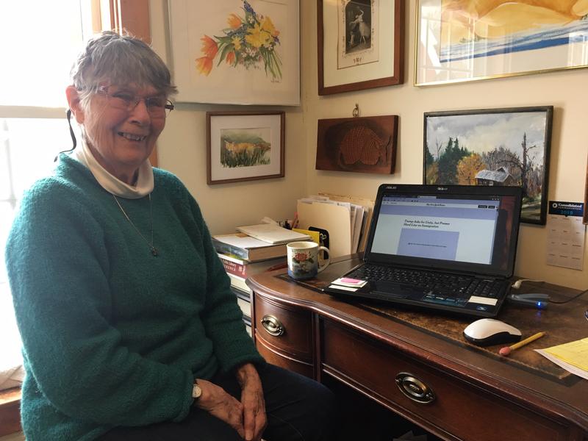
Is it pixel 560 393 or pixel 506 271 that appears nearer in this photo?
pixel 560 393

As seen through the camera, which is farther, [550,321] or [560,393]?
[550,321]

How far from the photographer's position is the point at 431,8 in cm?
149

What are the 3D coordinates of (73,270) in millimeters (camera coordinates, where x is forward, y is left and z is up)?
(899, 406, -92)

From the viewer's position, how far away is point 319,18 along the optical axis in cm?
189

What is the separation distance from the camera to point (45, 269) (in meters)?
0.87

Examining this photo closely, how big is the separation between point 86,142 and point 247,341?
1.98 feet

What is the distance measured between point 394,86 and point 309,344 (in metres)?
0.92

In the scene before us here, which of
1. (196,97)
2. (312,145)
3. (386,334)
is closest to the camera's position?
(386,334)

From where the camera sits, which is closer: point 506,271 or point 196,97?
point 506,271

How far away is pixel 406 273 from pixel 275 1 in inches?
47.1

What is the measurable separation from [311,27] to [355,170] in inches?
24.8

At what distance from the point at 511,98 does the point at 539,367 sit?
0.79 m

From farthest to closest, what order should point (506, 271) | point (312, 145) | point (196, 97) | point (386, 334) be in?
point (312, 145) → point (196, 97) → point (506, 271) → point (386, 334)

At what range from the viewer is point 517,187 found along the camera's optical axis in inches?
48.4

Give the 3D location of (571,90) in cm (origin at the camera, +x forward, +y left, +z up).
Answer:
(121, -69, 32)

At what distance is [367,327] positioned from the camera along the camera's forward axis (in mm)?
1045

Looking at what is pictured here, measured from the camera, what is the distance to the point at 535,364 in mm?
853

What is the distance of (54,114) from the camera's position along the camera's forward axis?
5.05 ft

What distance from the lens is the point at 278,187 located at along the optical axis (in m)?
2.03

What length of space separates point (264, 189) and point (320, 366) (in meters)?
0.93

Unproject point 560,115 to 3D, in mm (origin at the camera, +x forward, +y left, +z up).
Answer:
(1242, -679, 269)

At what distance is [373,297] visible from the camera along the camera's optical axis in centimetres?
114
